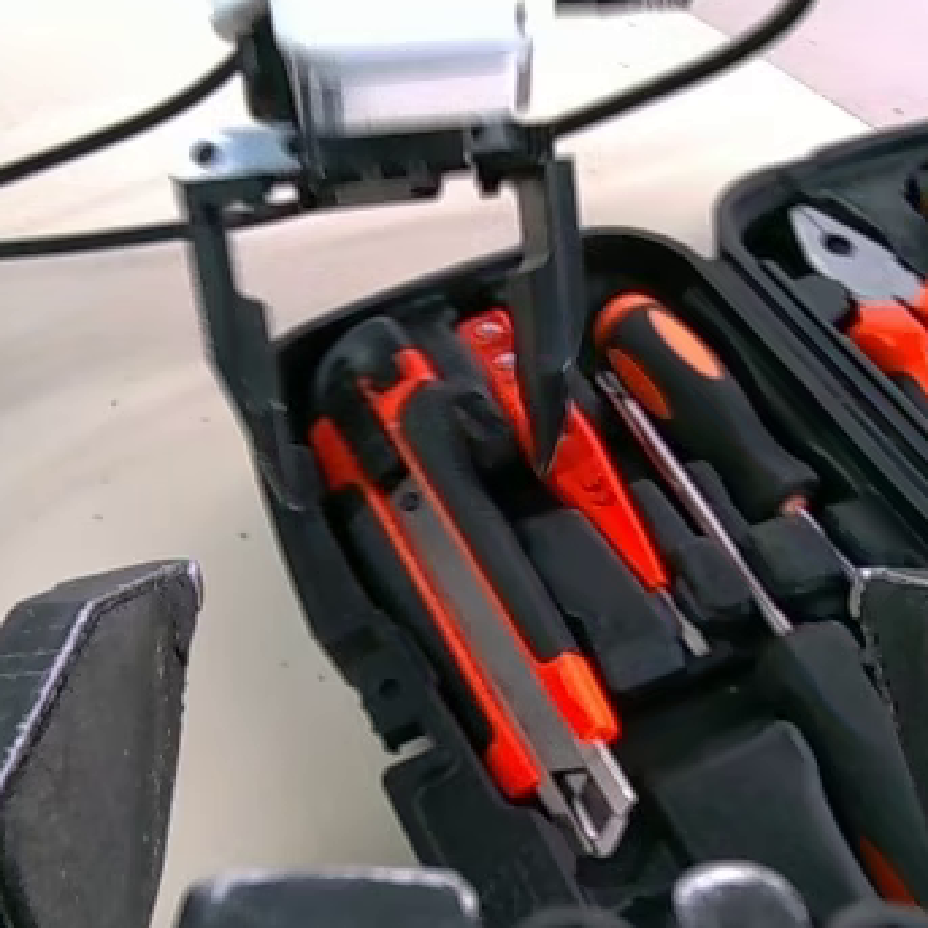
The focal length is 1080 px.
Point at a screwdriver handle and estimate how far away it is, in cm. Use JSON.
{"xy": [653, 353], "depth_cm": 29.4}
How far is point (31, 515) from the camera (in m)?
0.305
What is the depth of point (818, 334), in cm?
29.1
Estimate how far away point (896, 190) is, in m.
0.336
